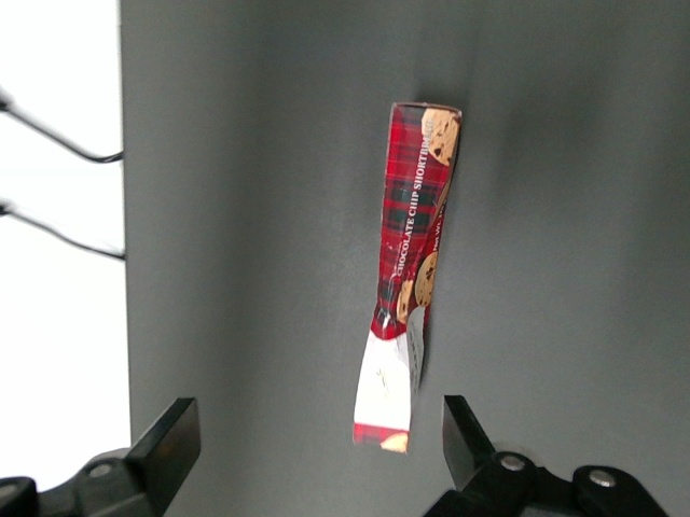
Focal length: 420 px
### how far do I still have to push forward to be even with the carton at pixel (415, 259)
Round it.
10cm along the approach axis.

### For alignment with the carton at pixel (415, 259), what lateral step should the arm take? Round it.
Just about 5cm to the right.

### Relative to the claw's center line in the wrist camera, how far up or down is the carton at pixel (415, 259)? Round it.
I'd say 4cm up.

